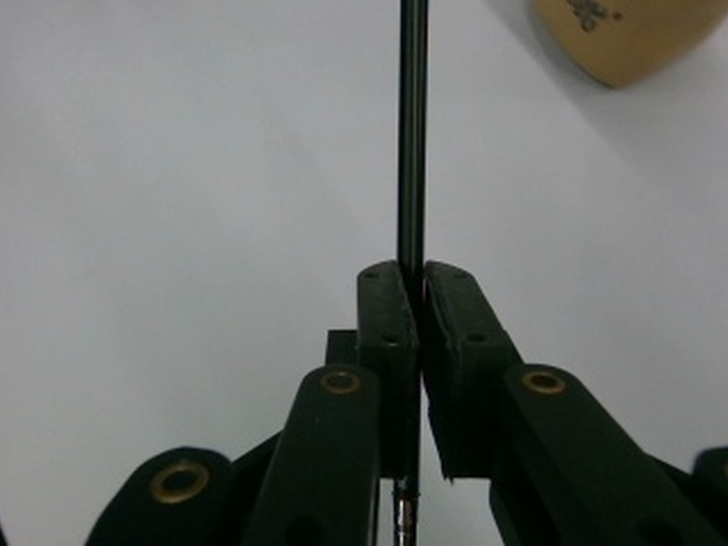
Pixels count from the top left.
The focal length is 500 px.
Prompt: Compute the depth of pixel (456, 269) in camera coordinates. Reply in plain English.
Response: Roughly 102 mm.

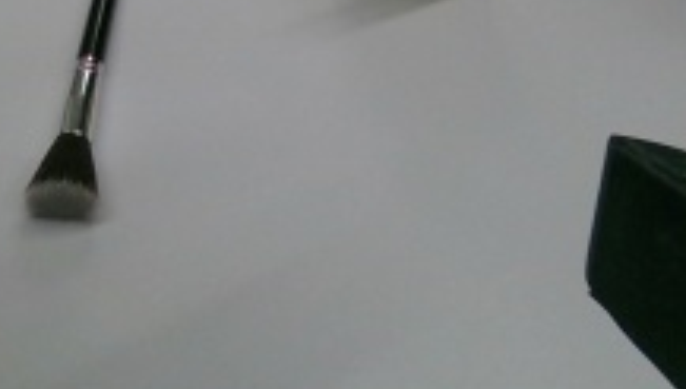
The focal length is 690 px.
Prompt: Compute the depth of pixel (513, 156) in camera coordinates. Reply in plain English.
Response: Roughly 295 mm.

